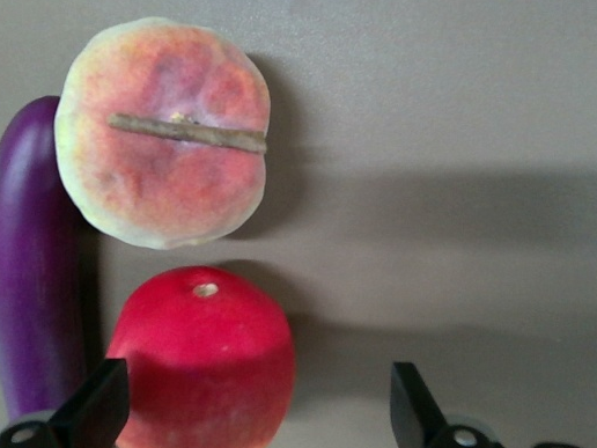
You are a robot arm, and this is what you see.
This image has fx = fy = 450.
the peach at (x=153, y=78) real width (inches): 2.6
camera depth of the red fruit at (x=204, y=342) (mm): 149
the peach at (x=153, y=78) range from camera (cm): 13.5
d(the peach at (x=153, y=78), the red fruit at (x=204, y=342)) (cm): 8.6
